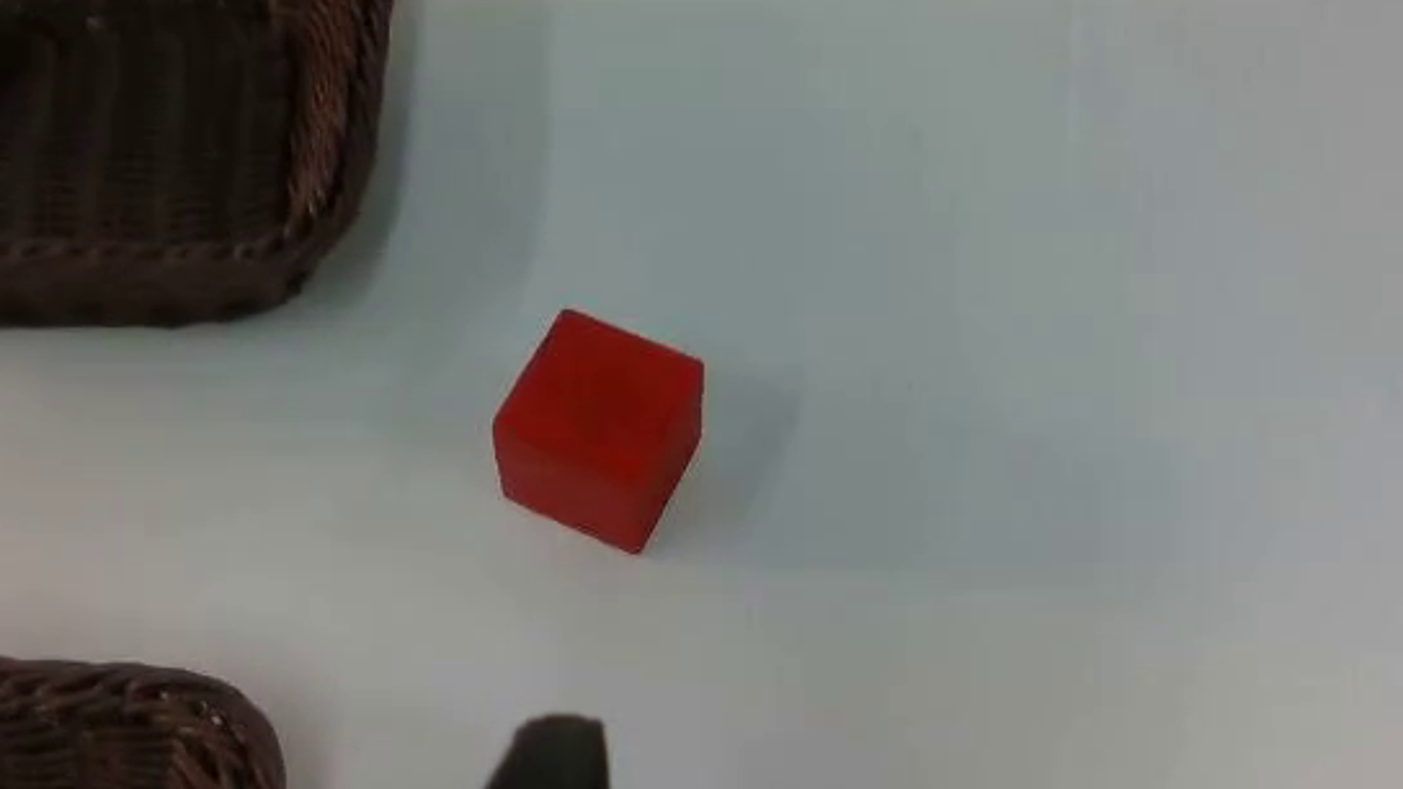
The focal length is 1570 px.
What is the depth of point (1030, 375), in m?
0.54
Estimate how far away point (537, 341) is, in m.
0.54
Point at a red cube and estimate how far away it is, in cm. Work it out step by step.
Pixel: (597, 431)
Endpoints: (556, 520), (638, 336)
Span in pixels = √((638 − 556)² + (520 − 336)²) = 201 px
Real span ≈ 6.4 cm
Depth = focal length × real span / span in pixels = 1570 × 6.4 / 201 = 50.0 cm
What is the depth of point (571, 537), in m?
0.50
